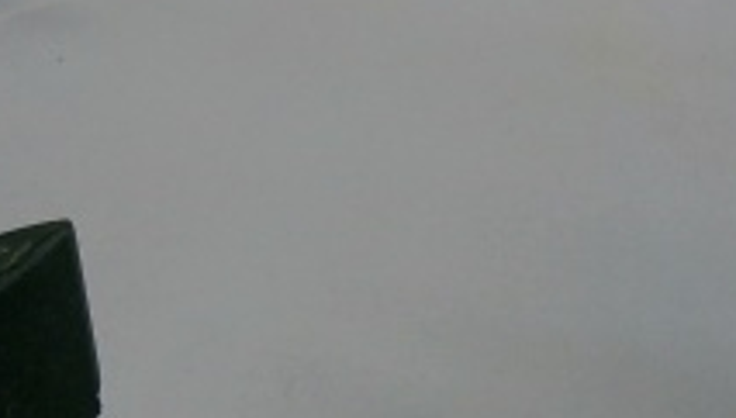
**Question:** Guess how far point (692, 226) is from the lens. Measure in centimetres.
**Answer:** Somewhere near 20.5cm.

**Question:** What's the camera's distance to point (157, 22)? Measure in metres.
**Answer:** It's 0.380m away.

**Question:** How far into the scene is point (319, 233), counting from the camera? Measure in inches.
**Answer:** That's 9.2in.

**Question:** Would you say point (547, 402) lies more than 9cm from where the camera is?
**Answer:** Yes.

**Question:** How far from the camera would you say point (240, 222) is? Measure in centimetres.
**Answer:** 24.5cm.

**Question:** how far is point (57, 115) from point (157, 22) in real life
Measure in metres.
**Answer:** 0.082m

